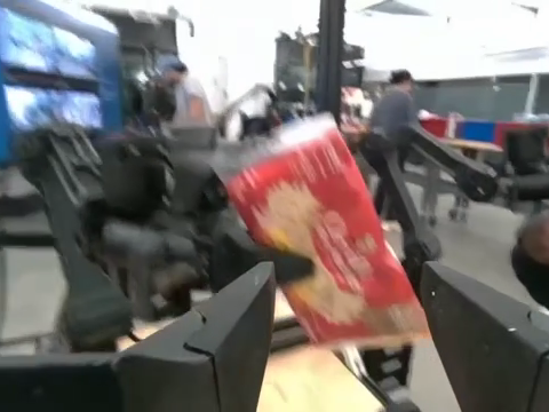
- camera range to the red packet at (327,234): 258 mm
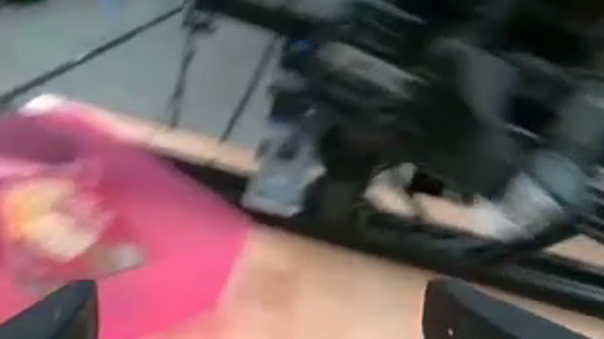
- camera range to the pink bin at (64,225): 446 mm
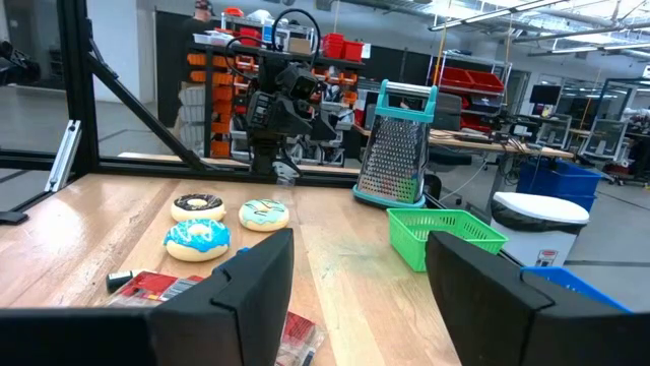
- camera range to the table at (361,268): 461 mm
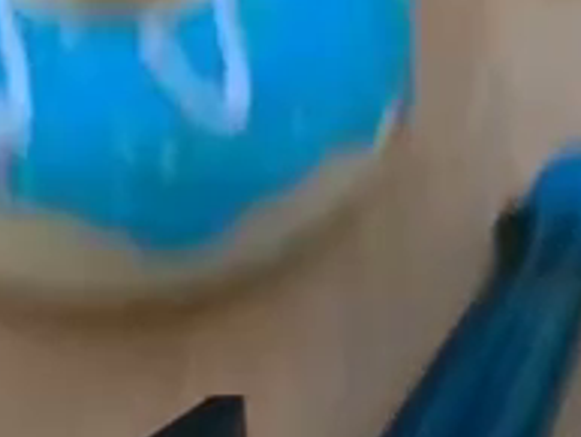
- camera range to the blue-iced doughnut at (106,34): 121 mm
